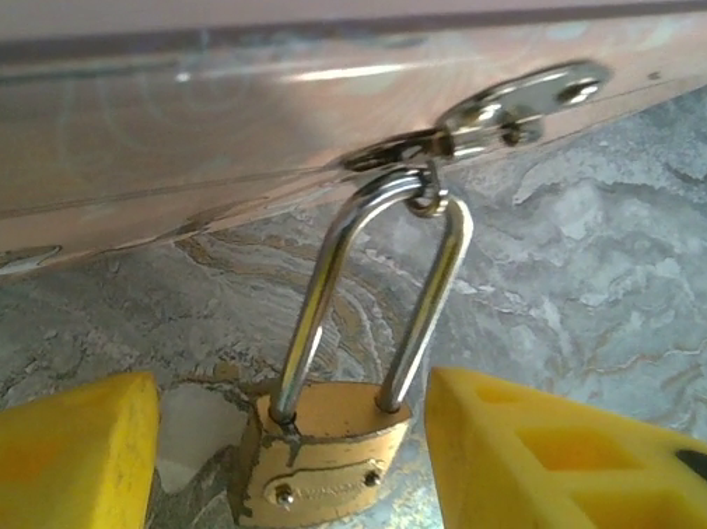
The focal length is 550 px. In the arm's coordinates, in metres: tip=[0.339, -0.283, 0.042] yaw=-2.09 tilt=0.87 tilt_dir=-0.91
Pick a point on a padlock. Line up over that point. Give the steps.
Padlock: at (317, 466)
Where the gripper would land: (289, 400)
Gap right in the picture ≈ 0.007 m
Gap up in the picture ≈ -0.011 m
Picture right, in the arm's axes = (cos(yaw), sin(yaw)) = (cos(-2.09), sin(-2.09)) = (-0.496, -0.868)
Picture up, in the arm's axes = (-sin(yaw), cos(yaw)) = (0.868, -0.496)
Move = gap right × picture right + gap up × picture up = 0.007 × (-0.496, -0.868) + (-0.011) × (0.868, -0.496) = (-0.013, -0.001) m
Target = tip + move = (0.339, -0.283) + (-0.013, -0.001) = (0.326, -0.284) m
Distance to move = √((-0.013)² + (-0.001)²) = 0.013 m
Lined up before moving (within 0.02 m)? 0.013 < 0.02, so yes
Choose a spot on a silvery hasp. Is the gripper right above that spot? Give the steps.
Silvery hasp: at (499, 115)
Where the gripper would land: (289, 400)
Gap right in the picture ≈ 0.002 m
Gap up in the picture ≈ 0.030 m
Picture right, in the arm's axes = (cos(yaw), sin(yaw)) = (cos(-2.09), sin(-2.09)) = (-0.496, -0.868)
Picture up, in the arm's axes = (-sin(yaw), cos(yaw)) = (0.868, -0.496)
Move = gap right × picture right + gap up × picture up = 0.002 × (-0.496, -0.868) + 0.030 × (0.868, -0.496) = (0.025, -0.017) m
Target = tip + move = (0.339, -0.283) + (0.025, -0.017) = (0.364, -0.300) m
Distance to move = √(0.025² + (-0.017)²) = 0.030 m
Lined up (within 0.02 m)? 0.030 ≥ 0.02, so no
